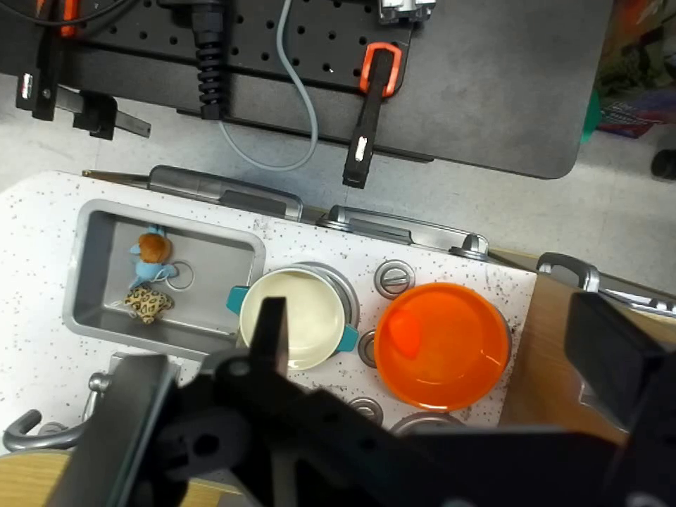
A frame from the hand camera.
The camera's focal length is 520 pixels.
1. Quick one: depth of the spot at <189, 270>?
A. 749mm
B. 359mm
A.
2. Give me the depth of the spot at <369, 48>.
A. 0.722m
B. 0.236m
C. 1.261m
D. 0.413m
D.
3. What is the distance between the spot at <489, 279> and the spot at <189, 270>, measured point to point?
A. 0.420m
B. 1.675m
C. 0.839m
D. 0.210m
A.
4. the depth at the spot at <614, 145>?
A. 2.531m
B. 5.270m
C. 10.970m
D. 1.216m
D.
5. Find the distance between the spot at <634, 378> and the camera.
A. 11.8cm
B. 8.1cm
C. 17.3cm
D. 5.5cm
A.
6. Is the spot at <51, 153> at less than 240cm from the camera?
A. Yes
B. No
A.
